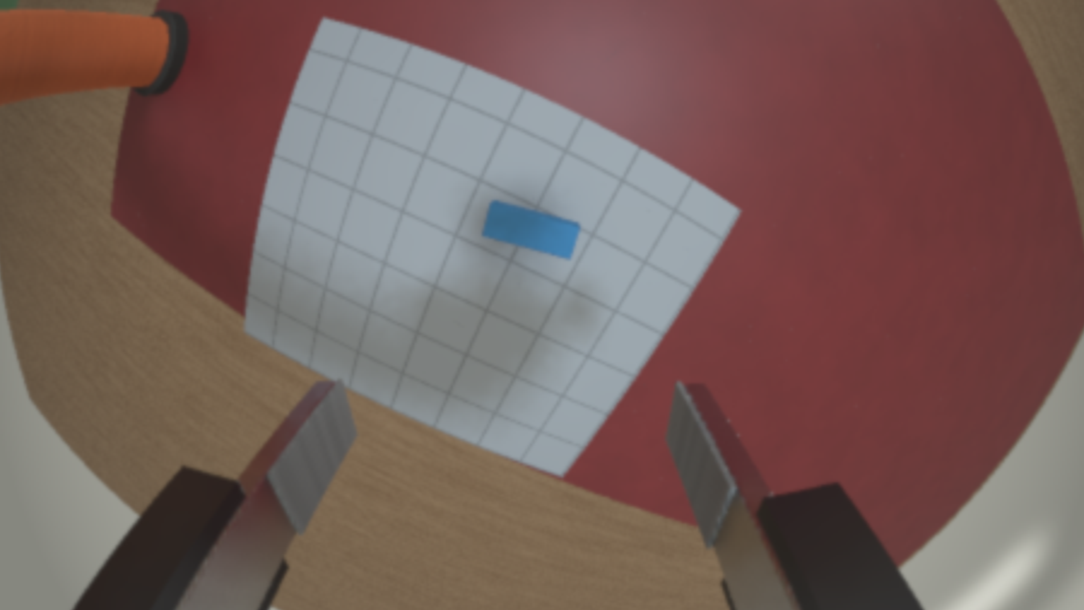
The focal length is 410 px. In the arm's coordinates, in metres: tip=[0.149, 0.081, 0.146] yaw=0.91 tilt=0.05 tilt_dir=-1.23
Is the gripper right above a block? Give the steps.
Block: pixel (531, 230)
Going straight down, the gripper lands at: (536, 234)
Offset right in the picture ~ -0.003 m
Offset up in the picture ~ 0.003 m
Picture right, in the arm's axes = (cos(yaw), sin(yaw)) = (cos(0.91), sin(0.91)) = (0.614, 0.790)
Picture up, in the arm's axes = (-sin(yaw), cos(yaw)) = (-0.790, 0.614)
Move = offset right * picture right + offset up * picture up = -0.003 * (0.614, 0.790) + 0.003 * (-0.790, 0.614) = (-0.004, -0.001) m
Target = tip + move = (0.149, 0.081) + (-0.004, -0.001) = (0.145, 0.080) m
Length of the move = sqrt((-0.004)**2 + (-0.001)**2) = 0.004 m
Lined up (within 0.02 m)? 0.004 < 0.02, so yes
